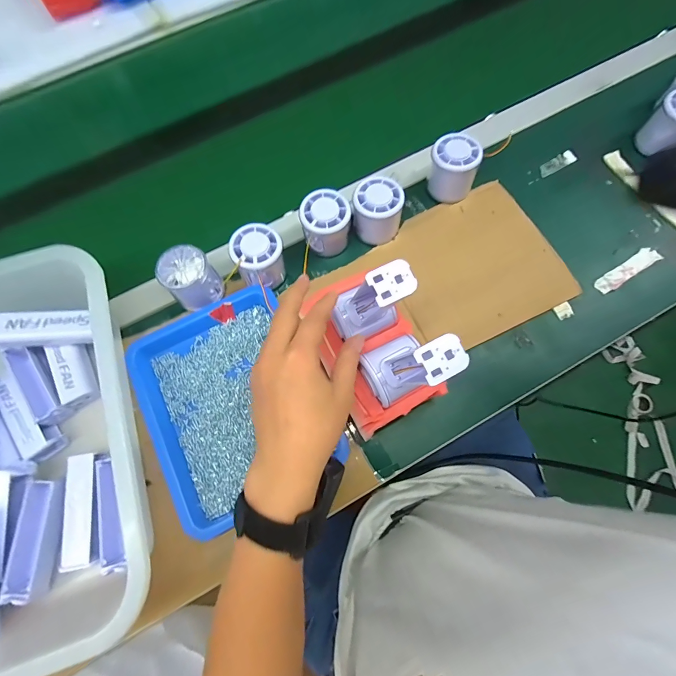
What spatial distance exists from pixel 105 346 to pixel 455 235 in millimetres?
400

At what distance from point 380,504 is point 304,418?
0.326m

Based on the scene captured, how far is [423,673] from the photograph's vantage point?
23.3 cm

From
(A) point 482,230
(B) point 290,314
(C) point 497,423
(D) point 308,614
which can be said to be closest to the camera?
(B) point 290,314

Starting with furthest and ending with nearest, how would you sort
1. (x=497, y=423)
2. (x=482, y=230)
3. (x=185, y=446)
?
(x=497, y=423) → (x=482, y=230) → (x=185, y=446)

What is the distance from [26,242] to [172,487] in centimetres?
64.2

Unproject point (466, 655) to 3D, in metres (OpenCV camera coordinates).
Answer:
(0.083, 0.204, 0.230)

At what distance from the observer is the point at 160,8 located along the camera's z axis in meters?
0.561

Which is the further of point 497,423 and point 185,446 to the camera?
point 497,423

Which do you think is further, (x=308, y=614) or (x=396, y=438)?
(x=308, y=614)

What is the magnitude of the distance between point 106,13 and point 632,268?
0.833 metres

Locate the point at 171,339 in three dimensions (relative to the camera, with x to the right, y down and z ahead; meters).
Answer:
(-0.194, 0.002, 0.416)

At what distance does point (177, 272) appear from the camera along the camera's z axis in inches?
15.13

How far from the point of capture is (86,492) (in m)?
0.350

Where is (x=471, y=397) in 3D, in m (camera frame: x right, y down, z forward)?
(0.146, 0.065, 0.392)

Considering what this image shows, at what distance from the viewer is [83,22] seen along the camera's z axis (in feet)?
1.839

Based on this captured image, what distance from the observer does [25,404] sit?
374 mm

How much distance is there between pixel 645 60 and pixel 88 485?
3.077 ft

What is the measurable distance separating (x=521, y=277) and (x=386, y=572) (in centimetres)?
35.9

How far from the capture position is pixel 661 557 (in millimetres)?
236

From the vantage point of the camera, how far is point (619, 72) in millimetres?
562

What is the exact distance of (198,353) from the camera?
407mm

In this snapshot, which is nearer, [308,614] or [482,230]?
[482,230]
